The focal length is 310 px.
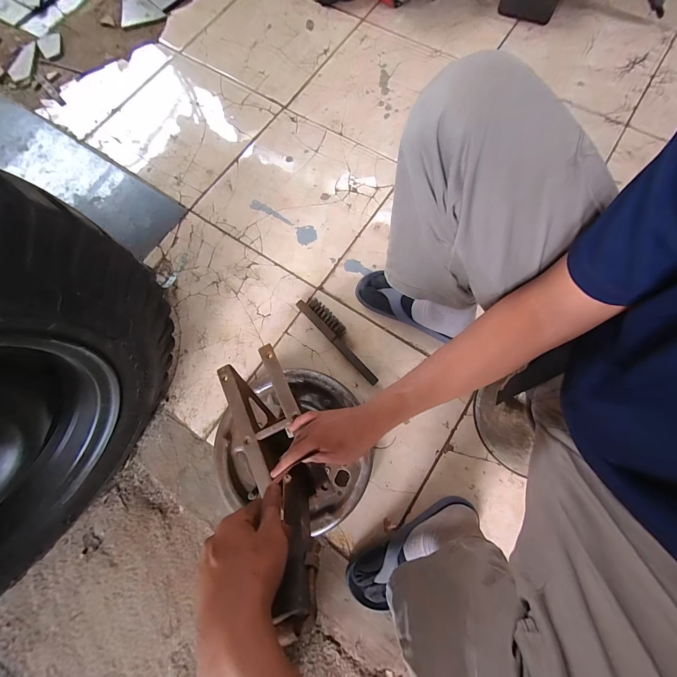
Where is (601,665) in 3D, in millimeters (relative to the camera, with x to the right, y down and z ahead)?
(154, 191, 180)

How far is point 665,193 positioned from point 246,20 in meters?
1.251

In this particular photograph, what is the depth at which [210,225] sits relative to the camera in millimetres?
774

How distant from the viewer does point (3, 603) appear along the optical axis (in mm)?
576

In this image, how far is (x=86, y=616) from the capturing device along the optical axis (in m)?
0.567

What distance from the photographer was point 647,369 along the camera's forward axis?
247 mm

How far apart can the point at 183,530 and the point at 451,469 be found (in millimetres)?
529

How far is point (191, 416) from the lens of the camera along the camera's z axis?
65.3 centimetres

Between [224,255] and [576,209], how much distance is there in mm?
686

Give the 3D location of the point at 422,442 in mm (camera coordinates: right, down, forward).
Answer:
(165, 206, 610)

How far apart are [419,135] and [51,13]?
4.749 ft

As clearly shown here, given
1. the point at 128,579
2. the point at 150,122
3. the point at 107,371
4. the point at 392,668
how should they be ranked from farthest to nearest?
the point at 150,122 → the point at 128,579 → the point at 392,668 → the point at 107,371

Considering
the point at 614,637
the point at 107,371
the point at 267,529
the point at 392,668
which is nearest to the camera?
the point at 614,637

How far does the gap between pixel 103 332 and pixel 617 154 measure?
1.165 meters

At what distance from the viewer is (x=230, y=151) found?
0.836 meters

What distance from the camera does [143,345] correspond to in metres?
0.467

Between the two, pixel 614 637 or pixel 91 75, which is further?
pixel 91 75

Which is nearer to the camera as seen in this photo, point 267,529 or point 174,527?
point 267,529

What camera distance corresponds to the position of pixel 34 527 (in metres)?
0.484

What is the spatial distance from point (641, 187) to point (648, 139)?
87.1 centimetres

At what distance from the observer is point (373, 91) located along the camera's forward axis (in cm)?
88.1

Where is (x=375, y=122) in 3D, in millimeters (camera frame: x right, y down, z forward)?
(102, -595, 857)

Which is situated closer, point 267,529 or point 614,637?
point 614,637
